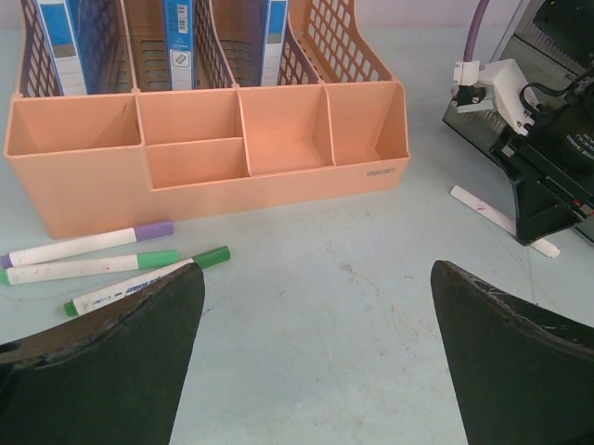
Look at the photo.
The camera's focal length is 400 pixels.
How far to the left or right of where the gripper is pointing is the white marker at pixel (53,271)?
Answer: 19 centimetres left.
What is the depth gap between the gripper fingertips and the white marker at pixel (53,271), along the approach direction only?
Answer: About 8 centimetres.
